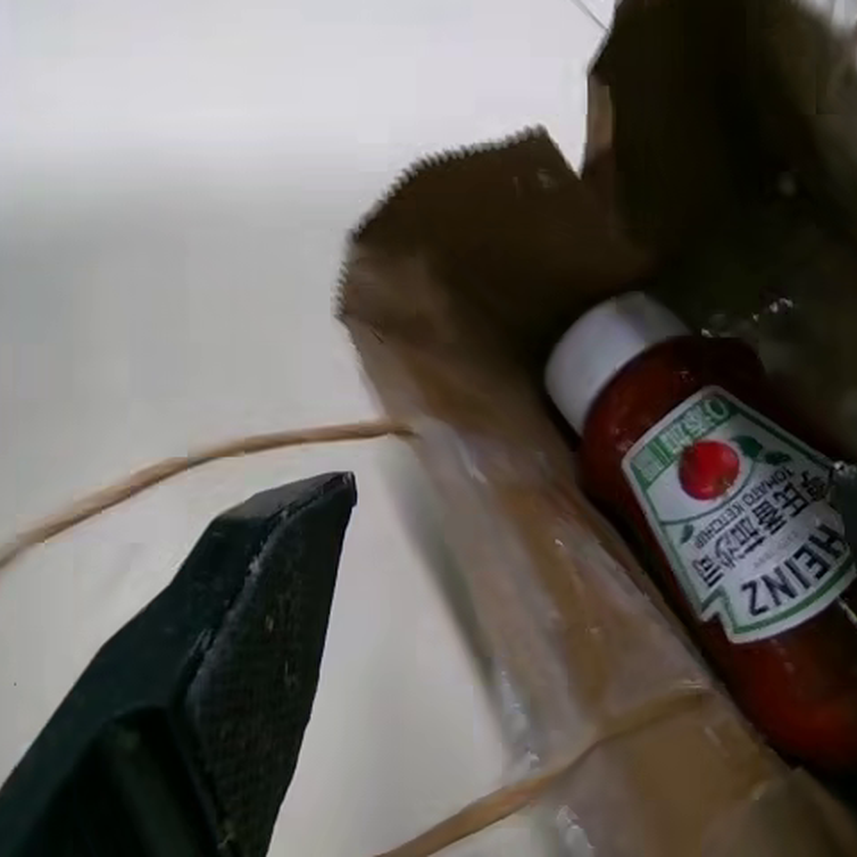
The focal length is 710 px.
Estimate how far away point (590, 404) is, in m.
0.20
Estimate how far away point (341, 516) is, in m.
0.10
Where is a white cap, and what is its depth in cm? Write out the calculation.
Location: (611, 350)
Edge pixels: (554, 400), (659, 303)
Span in the image = √((659 - 554)² + (400 - 303)²) = 143 px
True span ≈ 4.2 cm
Depth = focal length × true span / span in the image = 710 × 4.2 / 143 = 20.9 cm
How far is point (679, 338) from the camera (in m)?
0.20
